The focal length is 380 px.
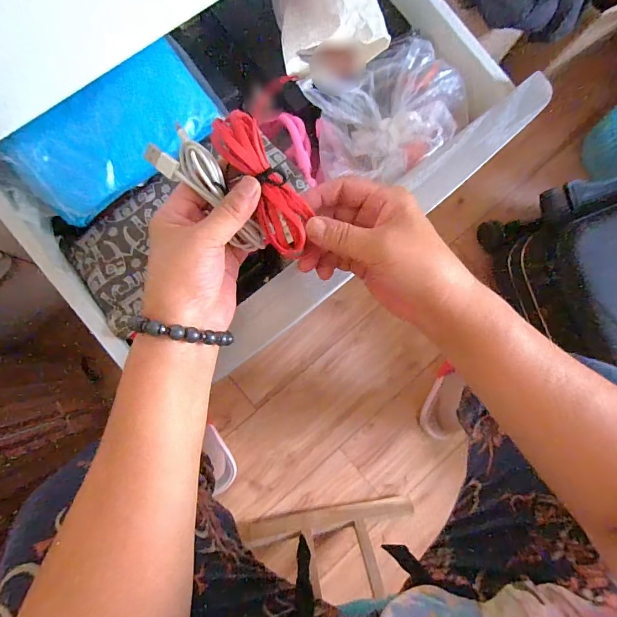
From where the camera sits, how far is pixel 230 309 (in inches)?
10.96

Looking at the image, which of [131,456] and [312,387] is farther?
[312,387]

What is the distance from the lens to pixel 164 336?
0.23 meters

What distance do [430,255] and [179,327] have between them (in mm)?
167

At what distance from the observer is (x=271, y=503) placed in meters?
0.75

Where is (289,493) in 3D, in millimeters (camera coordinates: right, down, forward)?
(-38, 367, 761)

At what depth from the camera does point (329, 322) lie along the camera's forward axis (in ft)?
2.67

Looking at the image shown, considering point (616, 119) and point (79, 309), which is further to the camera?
point (616, 119)

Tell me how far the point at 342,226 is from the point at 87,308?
0.874 feet

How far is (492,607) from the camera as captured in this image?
1.009ft

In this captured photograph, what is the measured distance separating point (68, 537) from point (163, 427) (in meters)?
0.08

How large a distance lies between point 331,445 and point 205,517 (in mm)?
473

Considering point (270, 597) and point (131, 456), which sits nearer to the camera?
point (131, 456)

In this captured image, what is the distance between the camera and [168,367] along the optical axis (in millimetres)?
238

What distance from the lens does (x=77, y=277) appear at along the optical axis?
1.257ft

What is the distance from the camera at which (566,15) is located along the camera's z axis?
1.615 feet

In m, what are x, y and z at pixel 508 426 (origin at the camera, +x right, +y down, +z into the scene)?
(0.154, 0.091, 0.295)

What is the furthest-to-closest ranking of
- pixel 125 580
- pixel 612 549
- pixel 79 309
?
1. pixel 79 309
2. pixel 612 549
3. pixel 125 580

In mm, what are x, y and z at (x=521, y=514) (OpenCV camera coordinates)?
(196, 189, 353)

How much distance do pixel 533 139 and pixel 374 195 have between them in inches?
32.77

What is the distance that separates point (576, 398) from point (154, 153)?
332 mm

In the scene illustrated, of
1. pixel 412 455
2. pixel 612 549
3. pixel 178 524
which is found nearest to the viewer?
pixel 178 524

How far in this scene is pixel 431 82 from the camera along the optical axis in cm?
42.4
